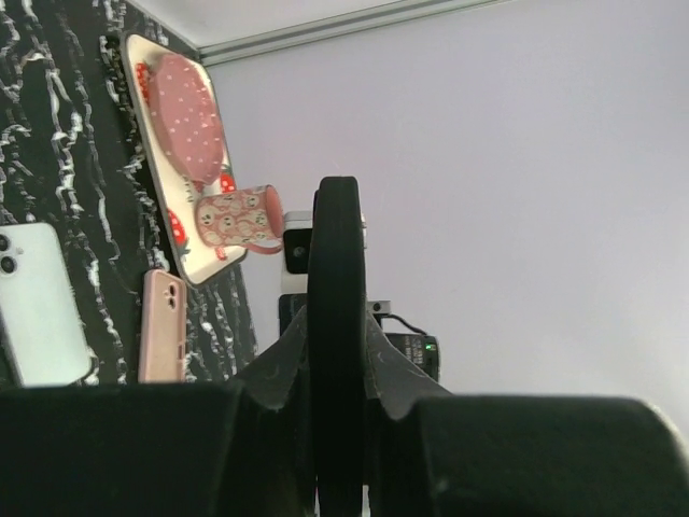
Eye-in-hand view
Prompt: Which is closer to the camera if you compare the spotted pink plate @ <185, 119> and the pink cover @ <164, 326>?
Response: Of the spotted pink plate @ <185, 119> and the pink cover @ <164, 326>, nearest the camera position is the pink cover.

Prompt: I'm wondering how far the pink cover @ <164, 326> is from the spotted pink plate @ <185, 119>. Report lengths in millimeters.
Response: In the real scene, the spotted pink plate @ <185, 119> and the pink cover @ <164, 326> are separated by 323 millimeters, point to point.

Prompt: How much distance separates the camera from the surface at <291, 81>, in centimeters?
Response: The distance from the camera to the surface at <291, 81> is 82.4 centimeters.

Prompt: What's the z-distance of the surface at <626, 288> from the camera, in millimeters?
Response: The depth of the surface at <626, 288> is 788 millimeters.

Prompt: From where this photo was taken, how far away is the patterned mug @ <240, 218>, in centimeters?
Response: The patterned mug @ <240, 218> lies at roughly 64.3 centimeters from the camera.

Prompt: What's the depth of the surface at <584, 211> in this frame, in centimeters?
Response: From the viewpoint of this photo, the surface at <584, 211> is 78.1 centimeters away.

